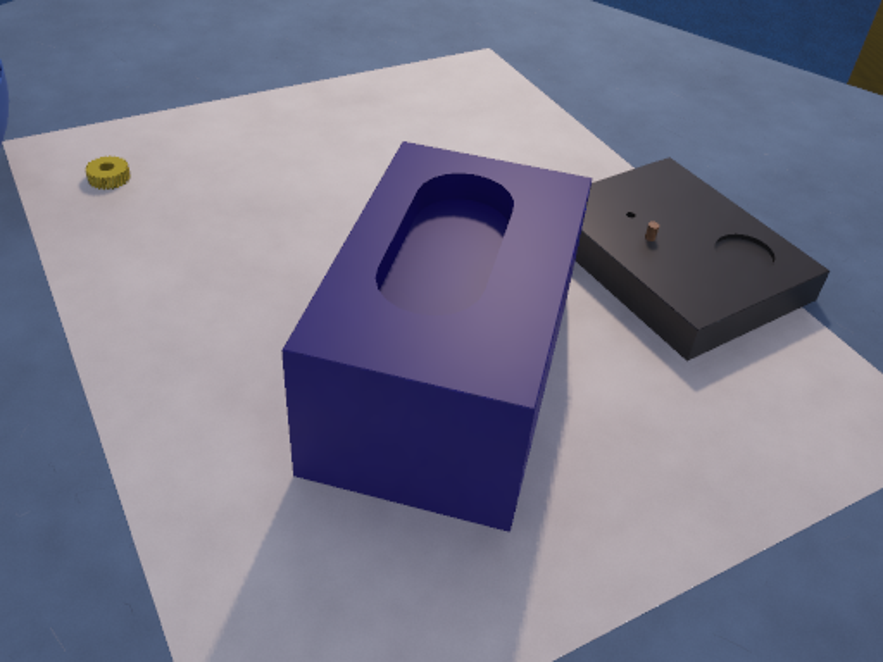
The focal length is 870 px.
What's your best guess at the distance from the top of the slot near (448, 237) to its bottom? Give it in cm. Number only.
1.5

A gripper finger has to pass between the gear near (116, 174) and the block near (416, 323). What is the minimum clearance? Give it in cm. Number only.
17.9

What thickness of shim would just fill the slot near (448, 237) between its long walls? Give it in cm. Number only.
4.6

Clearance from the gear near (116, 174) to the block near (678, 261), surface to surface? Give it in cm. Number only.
25.1

